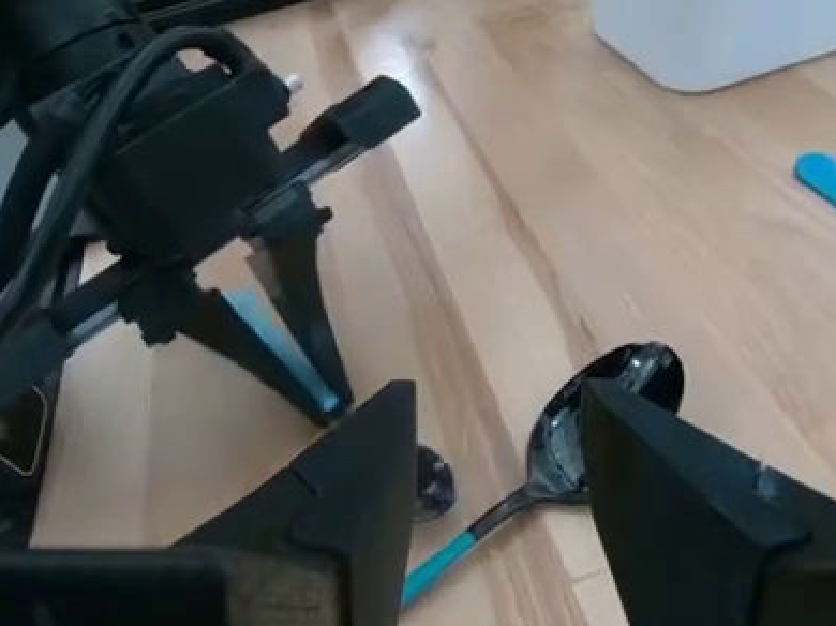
After a pan to centre the handle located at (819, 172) that stops halfway, on which side of centre does the handle remain, right or left?
Right
Would it be wrong to say the gripper is to the right of the handle in the wrist camera image?
Yes
